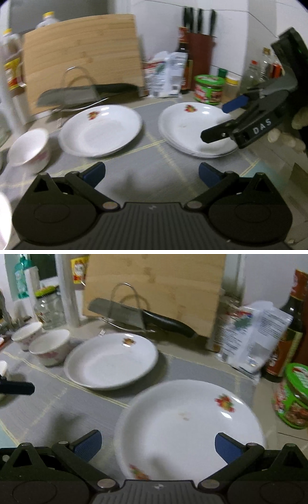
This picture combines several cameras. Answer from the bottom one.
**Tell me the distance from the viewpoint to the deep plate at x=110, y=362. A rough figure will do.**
0.36 metres

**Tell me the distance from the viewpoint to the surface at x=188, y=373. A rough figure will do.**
0.33 metres

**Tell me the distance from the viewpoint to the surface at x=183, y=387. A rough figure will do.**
0.26 metres

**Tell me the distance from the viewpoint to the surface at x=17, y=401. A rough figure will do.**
0.27 metres

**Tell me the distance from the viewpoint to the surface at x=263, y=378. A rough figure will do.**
0.33 metres

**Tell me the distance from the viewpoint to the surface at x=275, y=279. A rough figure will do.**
0.28 metres

